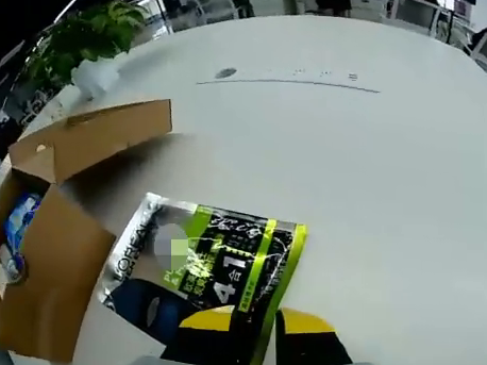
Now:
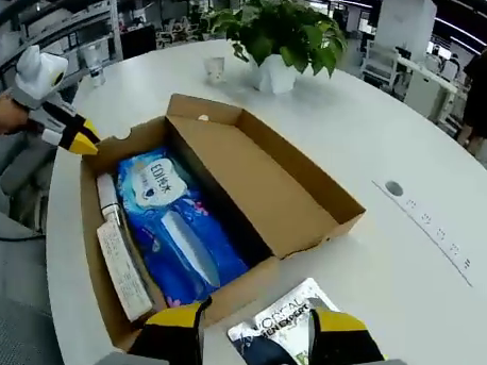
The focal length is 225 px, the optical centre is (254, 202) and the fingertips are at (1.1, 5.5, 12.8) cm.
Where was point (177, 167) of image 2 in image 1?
[37, 199]
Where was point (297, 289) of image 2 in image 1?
[139, 214]
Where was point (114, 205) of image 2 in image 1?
[10, 261]
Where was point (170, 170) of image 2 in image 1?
[33, 205]
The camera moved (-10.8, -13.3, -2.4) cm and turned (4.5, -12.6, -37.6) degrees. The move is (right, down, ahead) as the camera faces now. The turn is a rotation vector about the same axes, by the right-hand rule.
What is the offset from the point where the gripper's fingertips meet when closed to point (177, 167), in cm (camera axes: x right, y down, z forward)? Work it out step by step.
Same point in image 1: (37, 199)
Lens distortion: too large to triangulate
Depth by eye ~ 32.1 cm
Right of the camera ~ -11.7 cm
Down from the camera ~ -5.2 cm
From the fingertips = (right, down, depth) - fingertips = (-11.7, -5.2, 32.1) - (1.1, 5.5, 12.8) = (-12.8, -10.7, 19.3) cm
Would closing now pinch that exact spot? no
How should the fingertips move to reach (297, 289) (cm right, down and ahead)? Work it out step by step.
Same point in image 1: (139, 214)
Lens distortion: too large to triangulate
Depth by eye ~ 24.7 cm
Right of the camera ~ 5.0 cm
Down from the camera ~ 10.3 cm
From the fingertips = (right, down, depth) - fingertips = (5.0, 10.3, 24.7) - (1.1, 5.5, 12.8) = (3.9, 4.8, 11.9) cm
Would closing now pinch that exact spot? no
